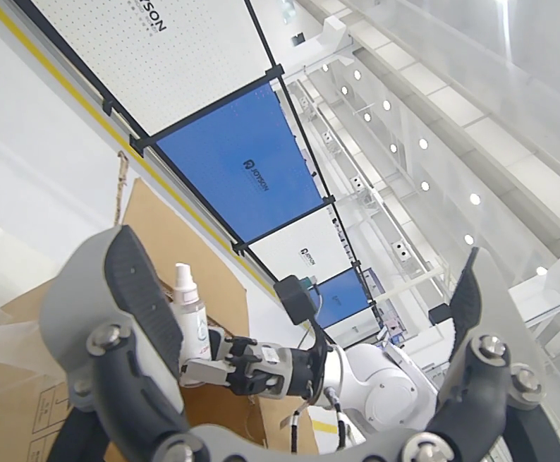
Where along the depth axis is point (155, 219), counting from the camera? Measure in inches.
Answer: 17.5
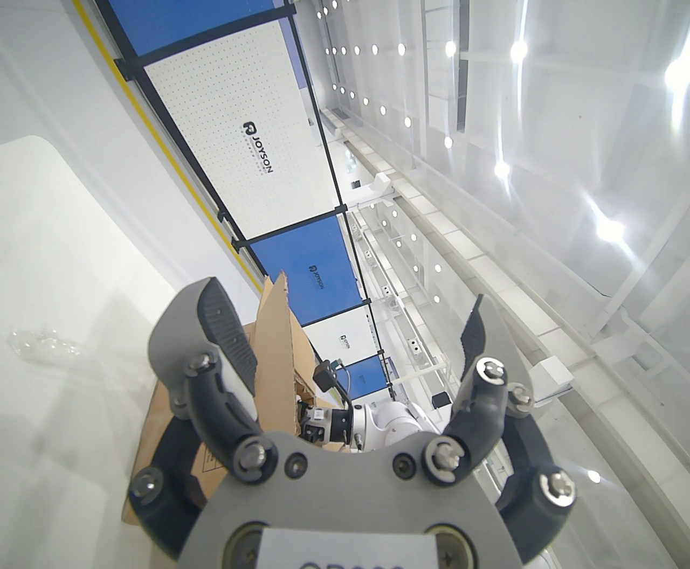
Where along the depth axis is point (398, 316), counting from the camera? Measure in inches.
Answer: 379.0
